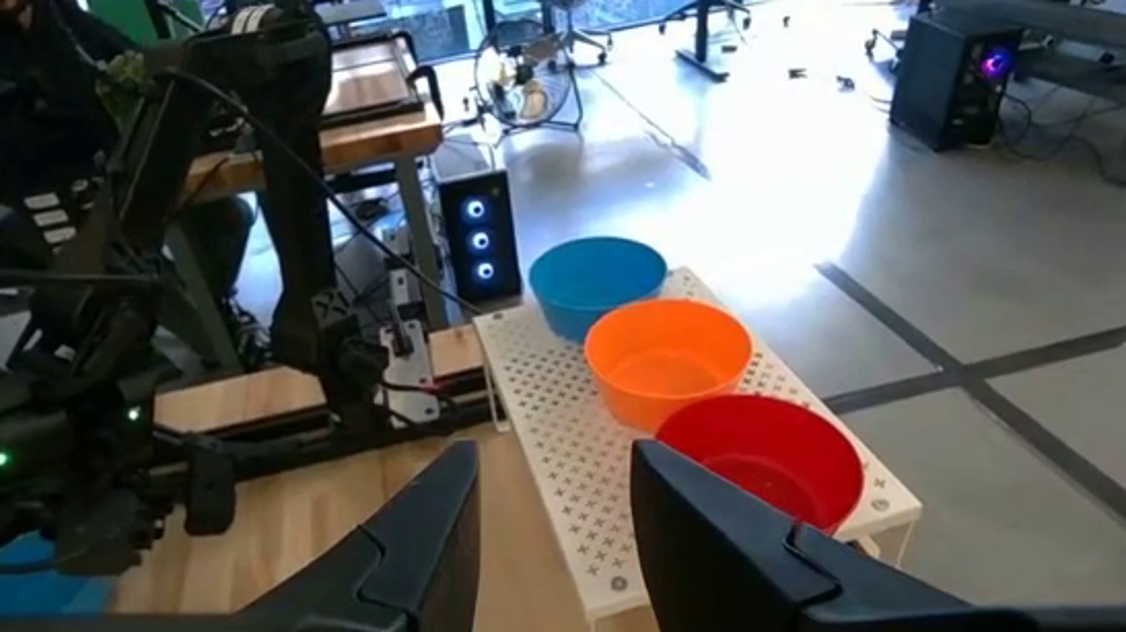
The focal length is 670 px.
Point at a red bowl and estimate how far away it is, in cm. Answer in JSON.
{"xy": [760, 439], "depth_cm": 43.4}
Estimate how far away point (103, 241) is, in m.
0.442
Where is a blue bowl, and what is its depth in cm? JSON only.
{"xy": [595, 274], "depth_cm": 61.6}
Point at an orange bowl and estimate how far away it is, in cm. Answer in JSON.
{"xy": [667, 346], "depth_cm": 52.3}
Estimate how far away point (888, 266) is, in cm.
234.7
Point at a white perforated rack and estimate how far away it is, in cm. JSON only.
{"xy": [577, 441], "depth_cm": 48.5}
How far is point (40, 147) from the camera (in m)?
1.496
